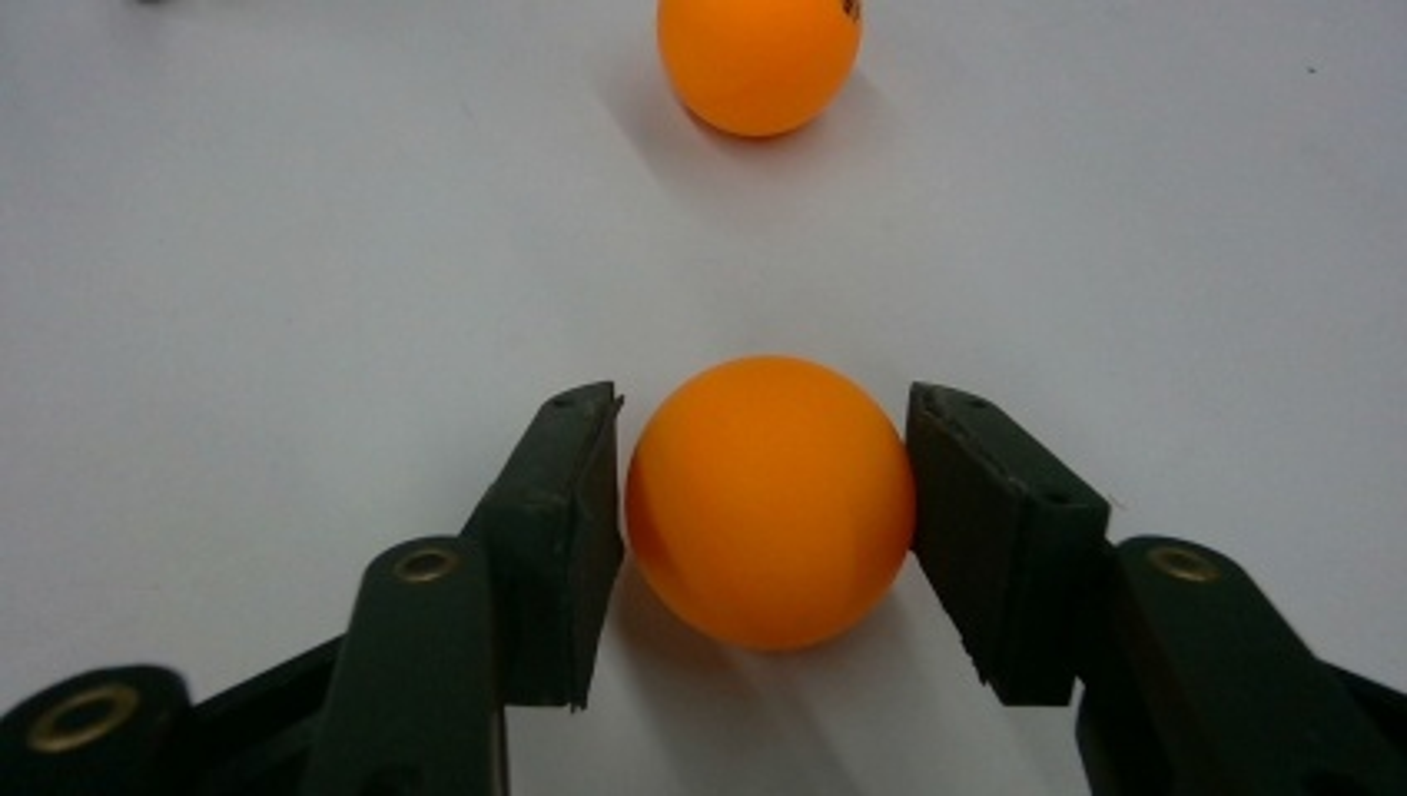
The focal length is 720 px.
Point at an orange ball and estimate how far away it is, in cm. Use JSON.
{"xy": [768, 482], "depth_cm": 7.8}
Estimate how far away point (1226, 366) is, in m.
0.14
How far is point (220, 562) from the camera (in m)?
0.11
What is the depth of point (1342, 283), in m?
0.15
